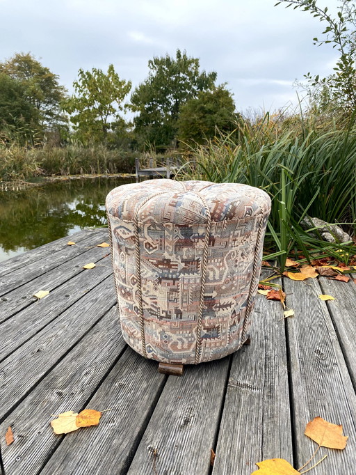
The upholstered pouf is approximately 380 millimetres in width.
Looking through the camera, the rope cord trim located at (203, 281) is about 1078 millimetres away.
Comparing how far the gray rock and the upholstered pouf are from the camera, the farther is the gray rock.
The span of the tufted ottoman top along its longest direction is 410 millimetres.
